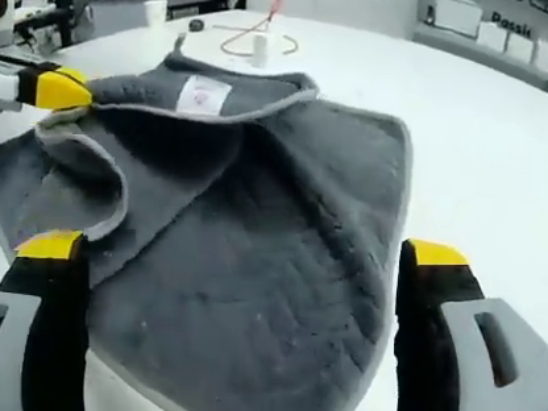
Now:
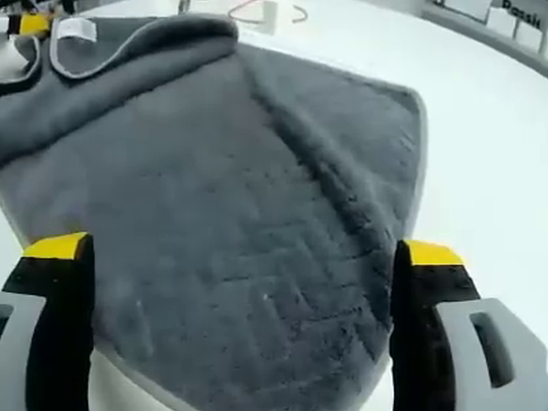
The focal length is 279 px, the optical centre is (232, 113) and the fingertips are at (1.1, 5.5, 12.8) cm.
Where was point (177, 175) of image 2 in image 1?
[173, 211]
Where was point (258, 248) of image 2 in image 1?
[251, 273]
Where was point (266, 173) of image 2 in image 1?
[257, 205]
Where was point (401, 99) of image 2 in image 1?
[386, 128]
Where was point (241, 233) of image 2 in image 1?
[235, 260]
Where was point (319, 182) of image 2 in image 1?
[306, 211]
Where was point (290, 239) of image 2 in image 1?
[280, 264]
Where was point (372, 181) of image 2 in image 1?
[356, 209]
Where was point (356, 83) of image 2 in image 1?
[342, 114]
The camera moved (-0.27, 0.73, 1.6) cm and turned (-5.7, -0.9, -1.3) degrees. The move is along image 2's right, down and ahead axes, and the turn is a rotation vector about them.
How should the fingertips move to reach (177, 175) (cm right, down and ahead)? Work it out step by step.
Match in image 1: (173, 211)
Lens distortion: small
Corrected for the turn = (173, 211) rotated by (5.7, 0.9, 1.3) degrees = (177, 179)
Disparity in y = 179 - 175 = 4 px, too small to triangulate
Depth: about 17.9 cm
Right of the camera: about -3.7 cm
Down from the camera: about 4.1 cm
Offset = (right, down, depth) - fingertips = (-3.7, 4.1, 17.9) - (1.1, 5.5, 12.8) = (-4.8, -1.4, 5.1) cm
Would closing now pinch that exact spot? no
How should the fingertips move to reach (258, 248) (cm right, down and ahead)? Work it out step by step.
Match in image 1: (251, 273)
Lens distortion: too large to triangulate
Depth: about 13.5 cm
Right of the camera: about 1.4 cm
Down from the camera: about 7.1 cm
Offset = (right, down, depth) - fingertips = (1.4, 7.1, 13.5) - (1.1, 5.5, 12.8) = (0.3, 1.6, 0.7) cm
Would closing now pinch that exact spot? maybe
